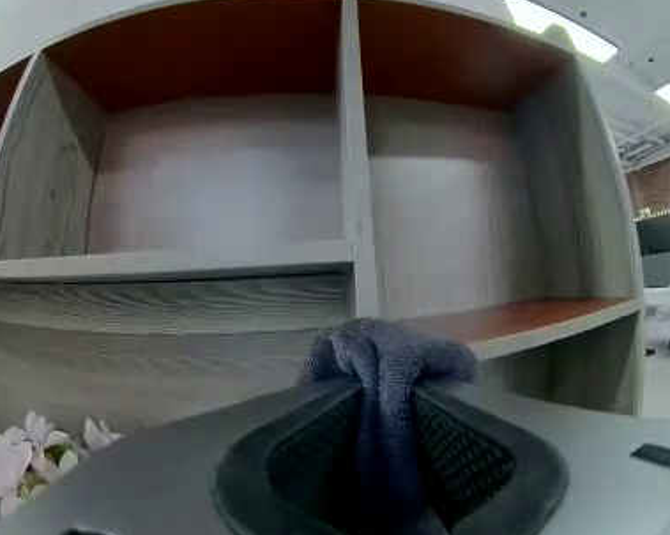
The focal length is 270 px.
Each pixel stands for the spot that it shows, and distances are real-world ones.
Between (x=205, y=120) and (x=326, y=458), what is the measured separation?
33.4cm

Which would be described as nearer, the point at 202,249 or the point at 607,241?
the point at 202,249

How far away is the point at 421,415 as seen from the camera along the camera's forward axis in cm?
8.5

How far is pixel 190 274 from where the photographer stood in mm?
163

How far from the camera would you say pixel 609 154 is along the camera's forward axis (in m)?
0.159

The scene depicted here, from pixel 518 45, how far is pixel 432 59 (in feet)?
0.303

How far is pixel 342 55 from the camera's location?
15.3 cm

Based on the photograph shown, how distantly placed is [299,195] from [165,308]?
17.5 cm

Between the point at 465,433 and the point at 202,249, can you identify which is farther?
the point at 202,249

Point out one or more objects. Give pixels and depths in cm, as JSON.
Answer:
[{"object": "cloth", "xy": [389, 467], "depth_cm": 9.4}]

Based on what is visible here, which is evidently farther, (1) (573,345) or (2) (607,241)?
(1) (573,345)

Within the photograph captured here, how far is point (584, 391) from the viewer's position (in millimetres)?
209

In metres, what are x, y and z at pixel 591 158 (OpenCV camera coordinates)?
(0.255, -0.110, 0.181)

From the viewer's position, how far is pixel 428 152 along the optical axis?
0.282 metres

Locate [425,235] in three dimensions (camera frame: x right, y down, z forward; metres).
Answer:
(0.096, -0.034, 0.274)

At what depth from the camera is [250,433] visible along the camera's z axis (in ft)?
0.216

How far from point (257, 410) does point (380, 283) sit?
20.4 cm

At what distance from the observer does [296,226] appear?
0.271m
